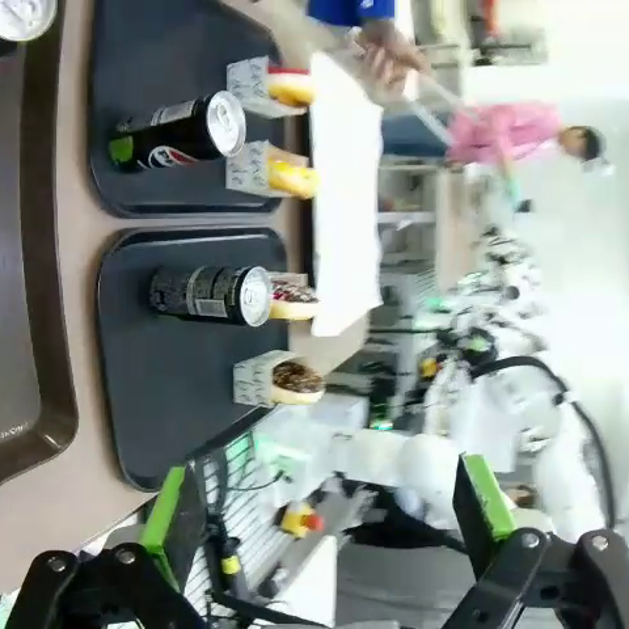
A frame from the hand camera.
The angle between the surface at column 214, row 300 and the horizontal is 86 deg.
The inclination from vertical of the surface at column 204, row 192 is 89 deg.
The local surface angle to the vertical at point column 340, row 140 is 88 deg.
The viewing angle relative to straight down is 66 deg.
